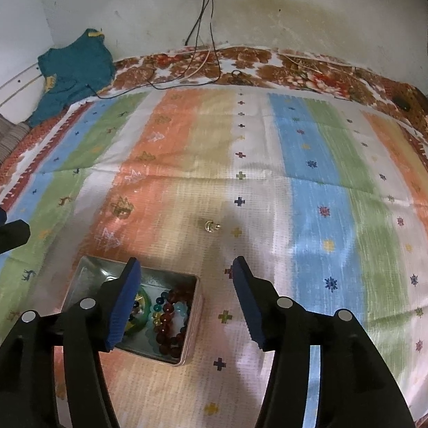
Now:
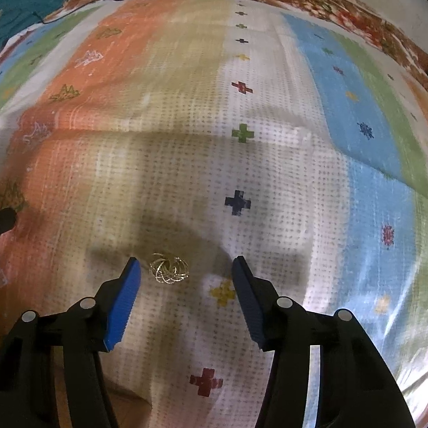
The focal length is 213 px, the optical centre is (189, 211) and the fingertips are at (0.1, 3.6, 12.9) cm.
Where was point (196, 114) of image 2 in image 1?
[220, 169]
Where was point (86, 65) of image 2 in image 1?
[155, 141]
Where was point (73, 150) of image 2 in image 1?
[163, 185]
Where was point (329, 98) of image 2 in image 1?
[288, 152]
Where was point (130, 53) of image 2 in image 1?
[180, 136]
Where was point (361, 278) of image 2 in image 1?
[304, 229]
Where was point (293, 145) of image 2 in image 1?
[263, 177]
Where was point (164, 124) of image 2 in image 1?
[206, 175]
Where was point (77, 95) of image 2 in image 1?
[154, 158]
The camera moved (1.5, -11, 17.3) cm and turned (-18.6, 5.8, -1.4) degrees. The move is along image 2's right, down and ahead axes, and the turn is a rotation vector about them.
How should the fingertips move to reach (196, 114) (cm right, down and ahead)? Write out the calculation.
Match in image 1: (220, 169)
Lens distortion: too large to triangulate
Estimated depth: about 15.3 cm
Right of the camera: about 0.5 cm
Down from the camera: about -7.6 cm
Offset = (right, down, depth) - fingertips = (0.5, -7.6, 15.3) - (0.1, 3.6, 12.9) = (0.4, -11.2, 2.4) cm
Would closing now pinch that exact spot? no
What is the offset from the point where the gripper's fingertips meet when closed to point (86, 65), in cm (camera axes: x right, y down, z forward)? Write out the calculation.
Match in image 1: (155, 141)
Lens distortion: too large to triangulate
Estimated depth: about 19.0 cm
Right of the camera: about -12.7 cm
Down from the camera: about -17.9 cm
Offset = (right, down, depth) - fingertips = (-12.7, -17.9, 19.0) - (0.1, 3.6, 12.9) = (-12.8, -21.5, 6.1) cm
Would closing now pinch that exact spot? no
